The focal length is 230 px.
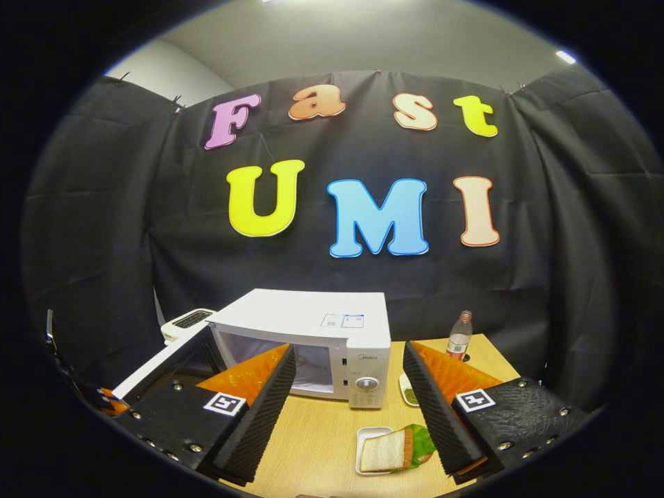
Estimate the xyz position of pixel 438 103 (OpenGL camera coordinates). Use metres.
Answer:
(0.444, 0.725, -0.678)

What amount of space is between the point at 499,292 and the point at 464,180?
1.687 feet

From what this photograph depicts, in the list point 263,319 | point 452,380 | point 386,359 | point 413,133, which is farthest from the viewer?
point 413,133

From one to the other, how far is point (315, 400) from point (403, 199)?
2.485 feet

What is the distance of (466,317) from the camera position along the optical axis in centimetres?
48.1

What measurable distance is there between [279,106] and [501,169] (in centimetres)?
97.4

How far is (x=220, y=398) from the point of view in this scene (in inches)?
2.48

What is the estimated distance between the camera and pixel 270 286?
798 mm

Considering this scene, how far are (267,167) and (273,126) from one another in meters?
0.22

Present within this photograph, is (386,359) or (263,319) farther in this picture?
(263,319)

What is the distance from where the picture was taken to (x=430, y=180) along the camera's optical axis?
71.5 cm

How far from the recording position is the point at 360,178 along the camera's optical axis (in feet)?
2.44

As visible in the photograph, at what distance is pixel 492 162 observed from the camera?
0.66m

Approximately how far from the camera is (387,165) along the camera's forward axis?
0.73 meters

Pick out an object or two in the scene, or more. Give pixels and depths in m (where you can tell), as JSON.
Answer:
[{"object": "bread", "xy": [386, 451]}, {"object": "bottle", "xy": [458, 335], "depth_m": 0.486}, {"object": "microwave", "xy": [317, 318], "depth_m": 0.471}]

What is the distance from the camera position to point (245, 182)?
768 millimetres

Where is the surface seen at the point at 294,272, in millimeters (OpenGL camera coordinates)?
(-136, -94, -787)

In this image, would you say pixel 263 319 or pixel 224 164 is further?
pixel 224 164
